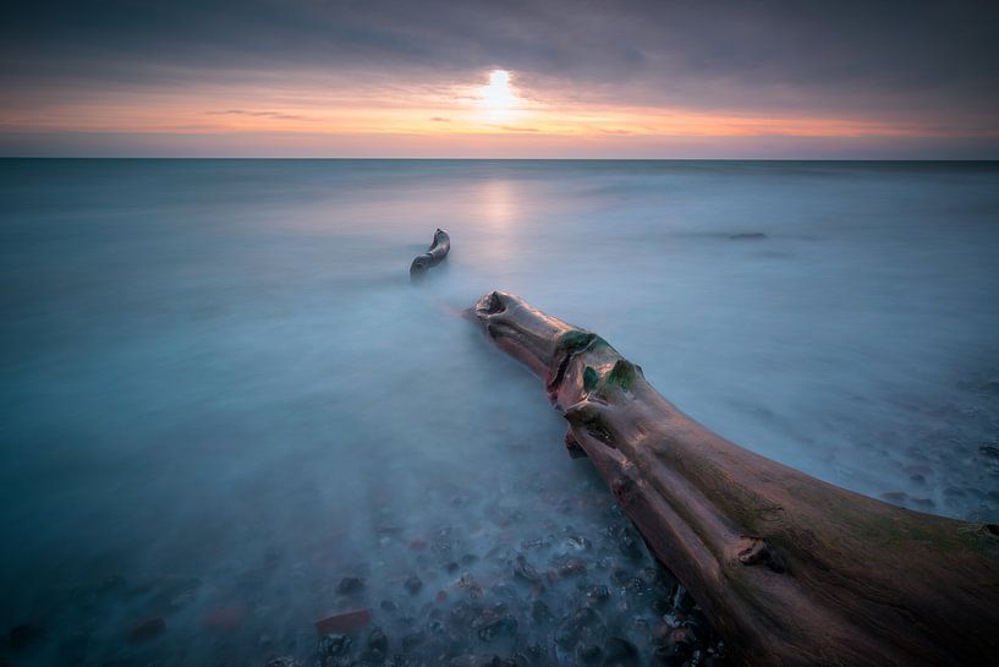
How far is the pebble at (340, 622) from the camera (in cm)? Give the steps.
Endpoints: (316, 629), (370, 618)
Actual span ≈ 18.3 cm
Span in the image = √((370 − 316)² + (629 − 618)²) = 55 px
Focal length ≈ 460 px
Distance = focal length × actual span ÷ span in the image = 460 × 18.3 ÷ 55 = 153.1 cm
